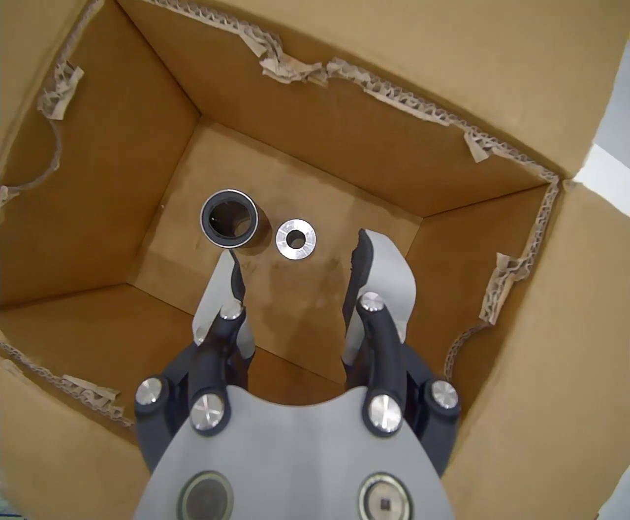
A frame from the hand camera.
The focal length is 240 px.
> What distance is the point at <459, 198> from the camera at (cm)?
Around 18.9 centimetres.
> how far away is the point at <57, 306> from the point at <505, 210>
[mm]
Around 345 millimetres.
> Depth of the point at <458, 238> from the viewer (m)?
Around 0.189 metres.
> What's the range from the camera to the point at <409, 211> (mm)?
Around 266 millimetres.
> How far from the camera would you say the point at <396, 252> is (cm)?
Around 9.9 centimetres.
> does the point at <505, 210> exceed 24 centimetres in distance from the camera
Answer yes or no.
No.
